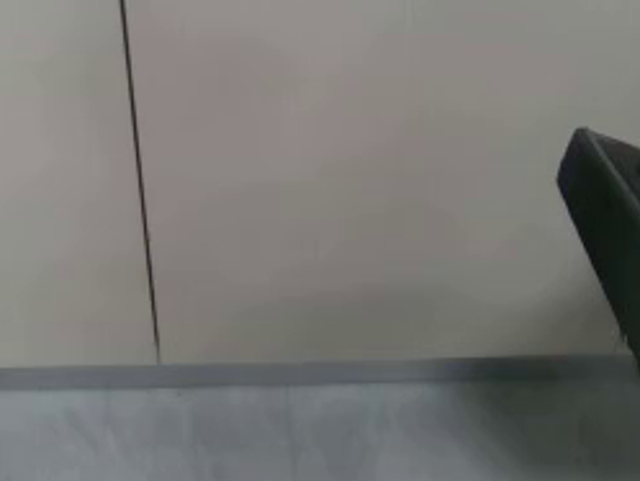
In this image, the depth of the spot at pixel (37,127) is roughly 51.5cm.
Along the camera's viewing axis, the cabinet doors at pixel (404,32) is 50.6cm out.
A straight line from the spot at pixel (427,273) to the cabinet doors at pixel (404,32) would be 22.6cm long.
The z-distance from the camera to the spot at pixel (391,243) is 63.9cm.
Of the spot at pixel (600,399) and the spot at pixel (196,63), the one farther from the camera is the spot at pixel (600,399).
